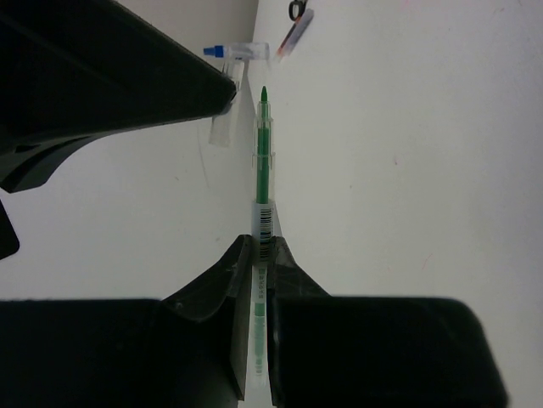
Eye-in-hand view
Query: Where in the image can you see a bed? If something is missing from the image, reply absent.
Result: absent
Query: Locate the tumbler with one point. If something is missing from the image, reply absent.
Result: absent
